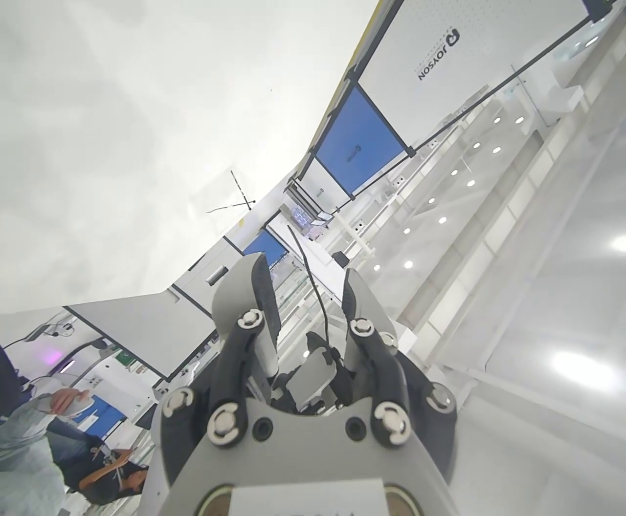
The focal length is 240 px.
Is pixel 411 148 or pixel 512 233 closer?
pixel 411 148

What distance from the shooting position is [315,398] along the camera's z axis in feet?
0.53

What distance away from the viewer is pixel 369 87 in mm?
2059

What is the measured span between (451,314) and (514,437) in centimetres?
160.0

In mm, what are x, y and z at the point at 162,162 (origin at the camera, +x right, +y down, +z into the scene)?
(-148, -112, 220)

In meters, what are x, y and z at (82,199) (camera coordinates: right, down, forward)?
(-0.185, -0.060, 0.175)

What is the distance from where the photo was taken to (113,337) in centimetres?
102.1

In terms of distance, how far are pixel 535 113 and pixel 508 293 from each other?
3196mm

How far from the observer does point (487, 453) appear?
8.326ft

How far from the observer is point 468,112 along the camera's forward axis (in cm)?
174.3

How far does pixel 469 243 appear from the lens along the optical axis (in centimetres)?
393.4

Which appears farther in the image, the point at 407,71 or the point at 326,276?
the point at 326,276

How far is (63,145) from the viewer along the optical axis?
0.13 m

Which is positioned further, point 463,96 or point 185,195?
point 463,96

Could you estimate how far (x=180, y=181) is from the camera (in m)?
0.27

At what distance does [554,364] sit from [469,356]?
0.89m

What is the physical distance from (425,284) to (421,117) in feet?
9.07

